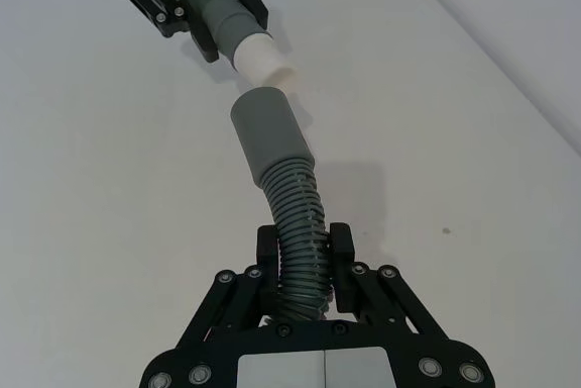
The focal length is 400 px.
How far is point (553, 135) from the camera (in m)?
0.349
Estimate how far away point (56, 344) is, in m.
0.259
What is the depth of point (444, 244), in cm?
29.6
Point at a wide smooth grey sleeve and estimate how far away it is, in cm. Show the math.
Location: (265, 136)
Endpoints: (241, 146), (295, 121)
Span in pixels = √((295 − 241)² + (146 − 121)²) = 60 px
True span ≈ 2.7 cm
Distance from the camera = focal length × true span ÷ span in pixels = 400 × 2.7 ÷ 60 = 18.0 cm
